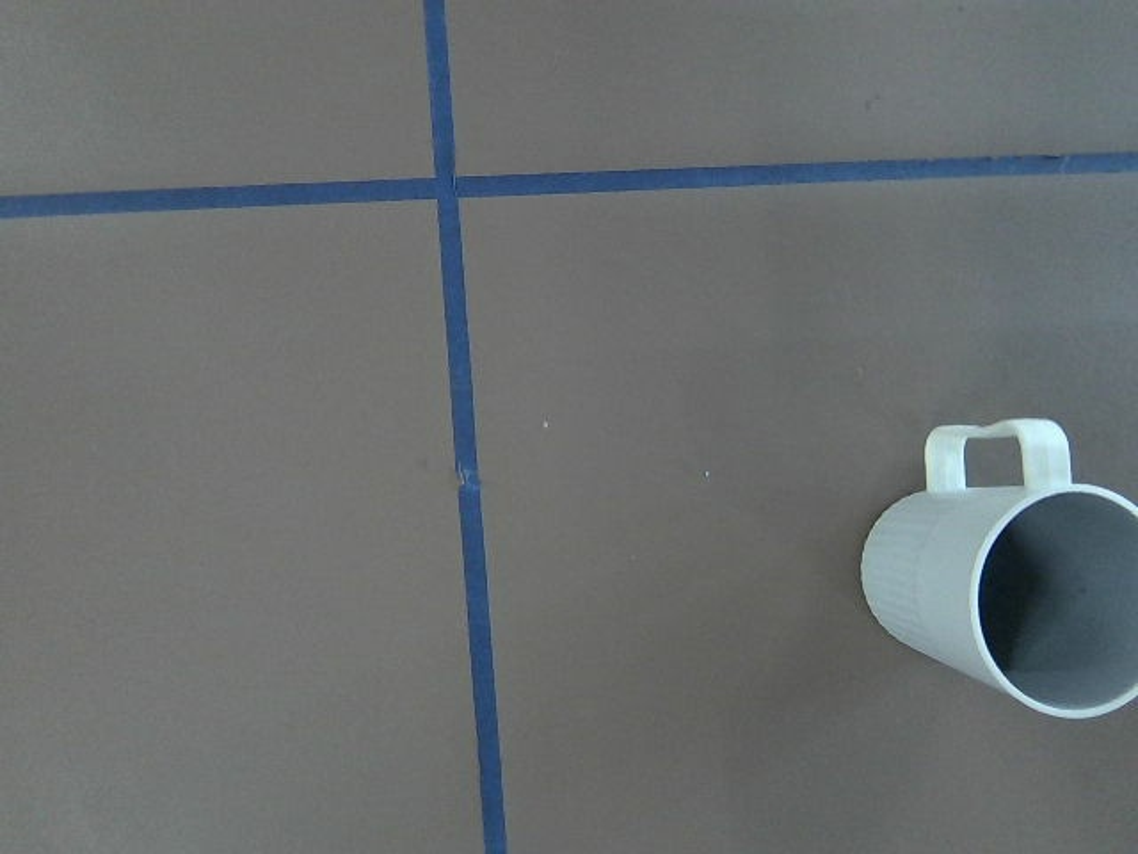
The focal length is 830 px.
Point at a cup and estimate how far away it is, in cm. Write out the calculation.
Pixel: (966, 596)
Edges: (972, 675), (1072, 479)
Size in the image = √((1072 - 972)² + (675 - 479)²) = 220 px
Actual size ≈ 8.2 cm
Distance = focal length · actual size / size in the image = 830 · 8.2 / 220 = 30.9 cm
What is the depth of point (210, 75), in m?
0.375
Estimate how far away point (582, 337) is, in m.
0.384
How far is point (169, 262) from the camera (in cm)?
36.9
